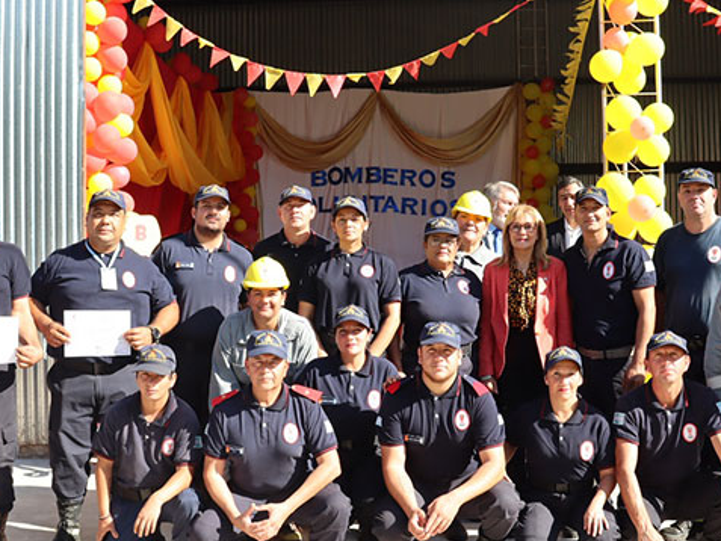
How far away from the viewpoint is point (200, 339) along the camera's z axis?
14.7 ft

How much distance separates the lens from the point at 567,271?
4.36 metres

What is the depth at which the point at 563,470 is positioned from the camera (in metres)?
3.76

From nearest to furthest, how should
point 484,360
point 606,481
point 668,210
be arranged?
point 606,481
point 484,360
point 668,210

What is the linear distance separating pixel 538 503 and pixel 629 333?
95 centimetres

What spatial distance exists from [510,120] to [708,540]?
934 cm

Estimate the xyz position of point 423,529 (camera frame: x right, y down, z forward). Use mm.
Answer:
(248, 1010, 3584)

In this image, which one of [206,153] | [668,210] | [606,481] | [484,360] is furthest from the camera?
[668,210]

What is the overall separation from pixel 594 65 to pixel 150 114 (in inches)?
180

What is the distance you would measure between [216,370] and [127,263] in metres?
0.65

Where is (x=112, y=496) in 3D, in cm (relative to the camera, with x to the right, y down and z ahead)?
(-107, 98, 401)

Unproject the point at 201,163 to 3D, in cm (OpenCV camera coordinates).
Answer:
(-176, -118, 1024)

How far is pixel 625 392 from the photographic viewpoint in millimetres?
4119

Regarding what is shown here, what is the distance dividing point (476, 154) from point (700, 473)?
8.98 metres

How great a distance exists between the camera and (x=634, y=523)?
3.58 meters

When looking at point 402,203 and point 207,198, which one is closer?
point 207,198

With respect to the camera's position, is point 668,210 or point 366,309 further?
point 668,210

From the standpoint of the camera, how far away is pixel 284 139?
40.7ft

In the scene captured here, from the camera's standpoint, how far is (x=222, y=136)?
36.7 feet

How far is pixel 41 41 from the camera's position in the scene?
6381 millimetres

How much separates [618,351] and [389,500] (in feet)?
4.26

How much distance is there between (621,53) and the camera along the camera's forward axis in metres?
6.46
